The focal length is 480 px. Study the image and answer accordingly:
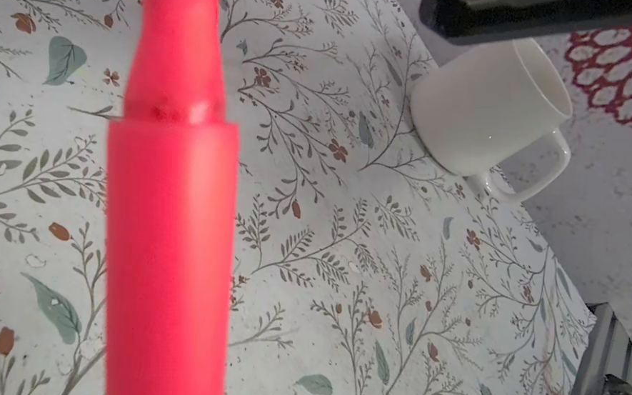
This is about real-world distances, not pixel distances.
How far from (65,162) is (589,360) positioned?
1.694 feet

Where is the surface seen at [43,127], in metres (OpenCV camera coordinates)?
(-0.123, -0.031, 0.197)

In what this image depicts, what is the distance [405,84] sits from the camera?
1.675ft

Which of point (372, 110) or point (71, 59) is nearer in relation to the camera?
point (71, 59)

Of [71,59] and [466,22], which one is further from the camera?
[71,59]

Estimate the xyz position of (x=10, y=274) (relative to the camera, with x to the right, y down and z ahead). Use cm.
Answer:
(-11.6, 2.7, 16.0)

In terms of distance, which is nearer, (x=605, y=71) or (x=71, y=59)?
(x=71, y=59)

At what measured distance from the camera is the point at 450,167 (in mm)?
487

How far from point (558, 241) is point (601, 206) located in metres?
0.052

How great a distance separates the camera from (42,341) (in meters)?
0.160

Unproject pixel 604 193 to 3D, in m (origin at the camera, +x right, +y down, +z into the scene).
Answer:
(0.279, -0.001, 0.618)

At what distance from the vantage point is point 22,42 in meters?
0.206

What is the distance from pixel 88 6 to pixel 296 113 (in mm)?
159

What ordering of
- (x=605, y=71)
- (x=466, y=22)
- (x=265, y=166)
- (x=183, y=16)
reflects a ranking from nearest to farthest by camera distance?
(x=183, y=16) < (x=466, y=22) < (x=265, y=166) < (x=605, y=71)

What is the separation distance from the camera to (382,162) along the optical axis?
41.5 cm

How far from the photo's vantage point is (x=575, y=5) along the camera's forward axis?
119 mm

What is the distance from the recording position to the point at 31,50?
20.8 centimetres

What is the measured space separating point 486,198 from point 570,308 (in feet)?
0.447

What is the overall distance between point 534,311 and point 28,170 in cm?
45.3

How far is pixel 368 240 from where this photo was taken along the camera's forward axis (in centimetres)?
35.4

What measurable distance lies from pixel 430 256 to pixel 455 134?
0.367ft

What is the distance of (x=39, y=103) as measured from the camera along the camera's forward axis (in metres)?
0.200

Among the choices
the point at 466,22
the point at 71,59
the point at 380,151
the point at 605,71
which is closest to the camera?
the point at 466,22
